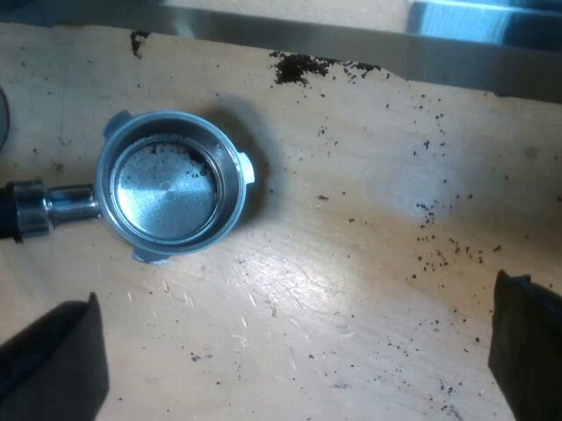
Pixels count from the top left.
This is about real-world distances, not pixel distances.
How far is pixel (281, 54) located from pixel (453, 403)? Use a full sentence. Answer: The direct distance between pixel (281, 54) and pixel (453, 403) works out to 0.167 meters.
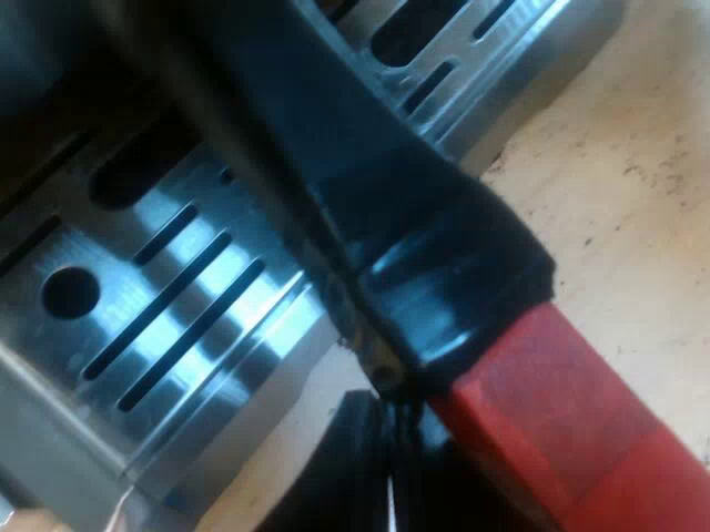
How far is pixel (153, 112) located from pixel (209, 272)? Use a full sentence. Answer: The direct distance between pixel (153, 112) and pixel (209, 272) works out to 0.068 meters.
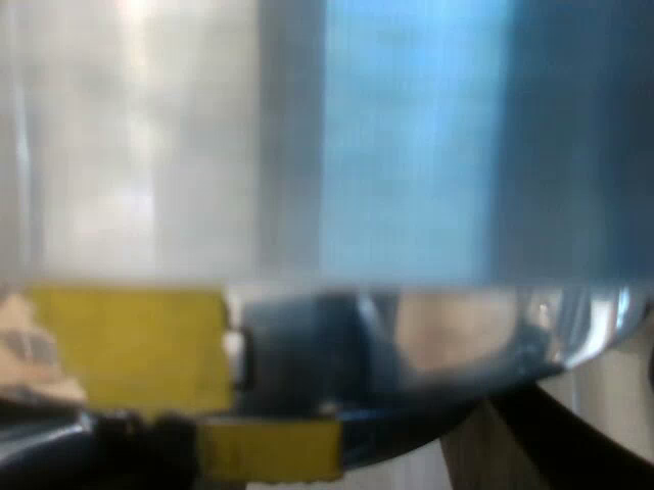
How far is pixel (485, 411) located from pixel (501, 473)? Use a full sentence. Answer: The direct distance between pixel (485, 411) and pixel (501, 473) works out to 0.008 meters.
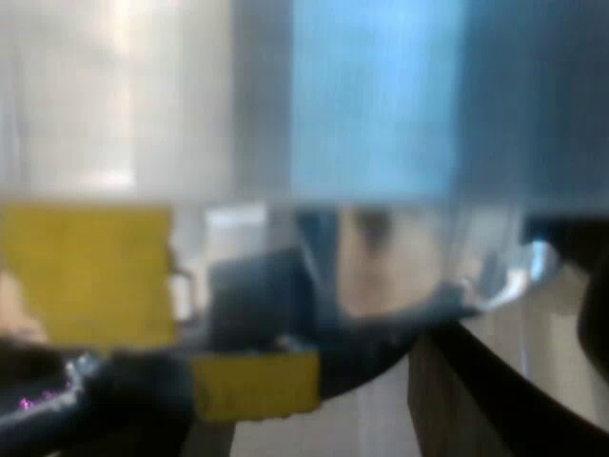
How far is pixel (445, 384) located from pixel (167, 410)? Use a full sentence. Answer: The direct distance between pixel (445, 384) and pixel (167, 410) works out to 0.038 meters.
